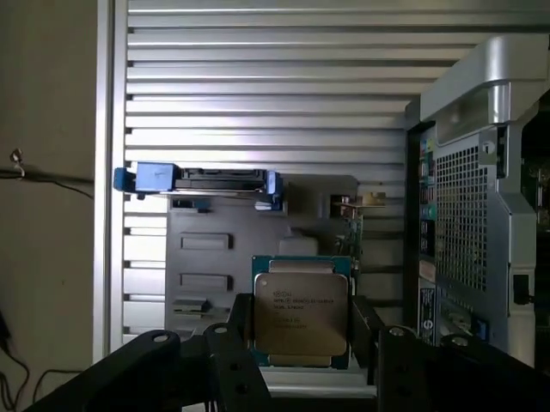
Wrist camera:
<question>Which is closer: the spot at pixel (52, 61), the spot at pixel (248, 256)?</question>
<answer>spot at pixel (248, 256)</answer>
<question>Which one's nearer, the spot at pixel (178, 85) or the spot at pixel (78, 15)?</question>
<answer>spot at pixel (178, 85)</answer>
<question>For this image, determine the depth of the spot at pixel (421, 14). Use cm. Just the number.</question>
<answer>38.5</answer>
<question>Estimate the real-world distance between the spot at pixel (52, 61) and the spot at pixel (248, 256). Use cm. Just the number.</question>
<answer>132.6</answer>
